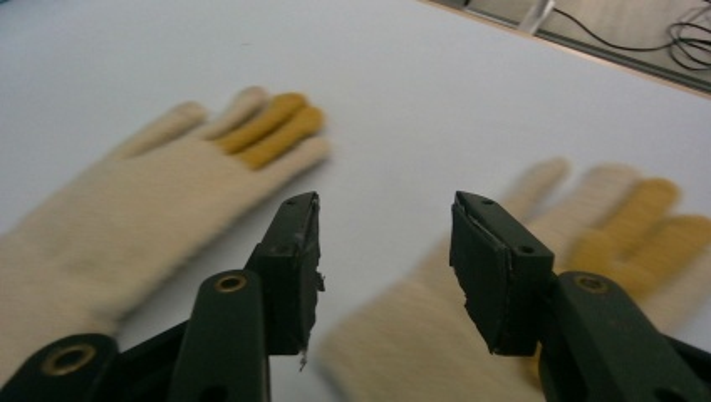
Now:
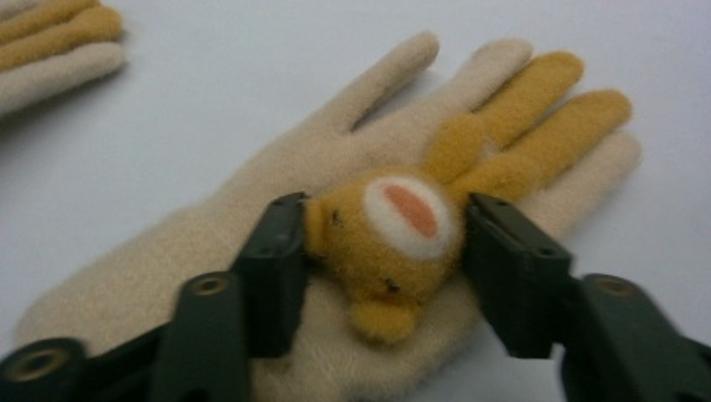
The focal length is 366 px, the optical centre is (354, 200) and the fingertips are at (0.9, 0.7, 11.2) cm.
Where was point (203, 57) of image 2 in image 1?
[384, 151]
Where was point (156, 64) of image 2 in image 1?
[350, 153]
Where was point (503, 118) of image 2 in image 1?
[623, 234]
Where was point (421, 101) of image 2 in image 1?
[558, 213]
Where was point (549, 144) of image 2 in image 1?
[657, 259]
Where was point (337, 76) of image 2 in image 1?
[485, 177]
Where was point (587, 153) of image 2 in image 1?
[686, 267]
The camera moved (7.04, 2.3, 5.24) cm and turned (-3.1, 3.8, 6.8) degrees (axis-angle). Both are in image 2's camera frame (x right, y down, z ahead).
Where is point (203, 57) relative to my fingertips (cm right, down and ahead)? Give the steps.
Same point in image 1: (384, 151)
Lens distortion: small
Corrected for the turn = (384, 151) rotated by (3.1, -3.8, -6.8) degrees = (353, 129)
Disparity in x = 353 - 203 = 150 px
Pixels from centre = 353 - 354 = -1 px
Depth = (focal length × move right - pixels from centre × move ahead) / disparity = (366 × 7.04 - (-1) × 5.24) / 150 = (2576.64 - (-5.24)) / 150 = 2581.88 / 150 = 17.2 cm
Right of the camera = (x - centre x) × depth / focal length = (203 - 354) × 17.2 / 366 = -7.1 cm
Down from the camera = (y - centre y) × depth / focal length = (57 - 200) × 17.2 / 366 = -6.7 cm
From the fingertips = (right, down, depth) - fingertips = (-7.1, -6.7, 17.2) - (0.9, 0.7, 11.2) = (-8.0, -7.4, 6.0) cm
Between the fingers? no
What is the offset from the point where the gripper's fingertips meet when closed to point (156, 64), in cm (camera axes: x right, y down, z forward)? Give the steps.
Same point in image 1: (350, 153)
Lens distortion: small
Corrected for the turn = (350, 153) rotated by (3.1, -3.8, -6.8) degrees = (319, 135)
Disparity in x = 319 - 156 = 163 px
Pixels from centre = 319 - 354 = -35 px
Depth = (focal length × move right - pixels from centre × move ahead) / disparity = (366 × 7.04 - (-35) × 5.24) / 163 = (2576.64 - (-183.4)) / 163 = 2760.04 / 163 = 16.9 cm
Right of the camera = (x - centre x) × depth / focal length = (156 - 354) × 16.9 / 366 = -9.1 cm
Down from the camera = (y - centre y) × depth / focal length = (64 - 200) × 16.9 / 366 = -6.3 cm
From the fingertips = (right, down, depth) - fingertips = (-9.1, -6.3, 16.9) - (0.9, 0.7, 11.2) = (-10.0, -7.0, 5.7) cm
Between the fingers? no
